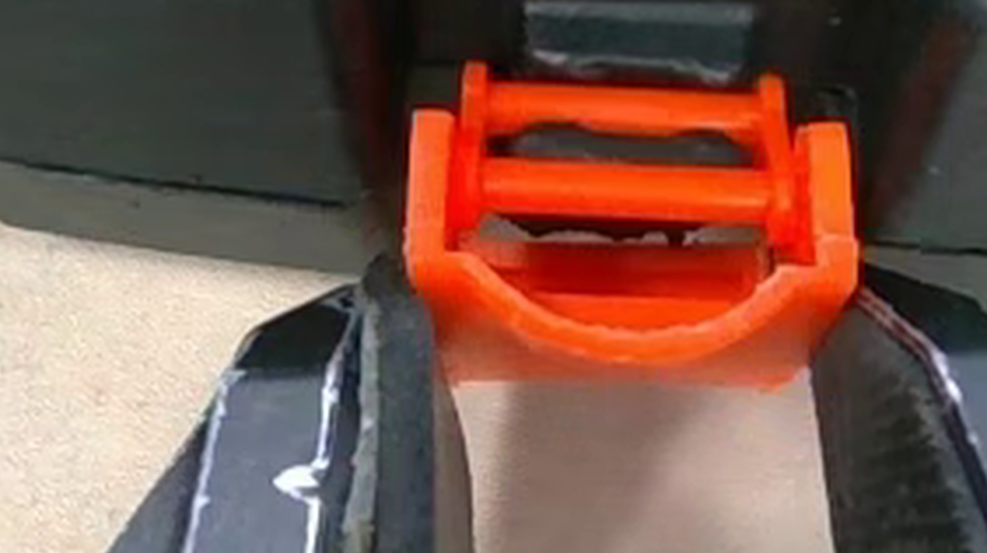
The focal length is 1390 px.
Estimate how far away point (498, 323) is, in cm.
8.9
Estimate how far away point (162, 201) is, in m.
0.100
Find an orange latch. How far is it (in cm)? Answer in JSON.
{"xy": [687, 309], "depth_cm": 9.2}
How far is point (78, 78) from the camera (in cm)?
8.8
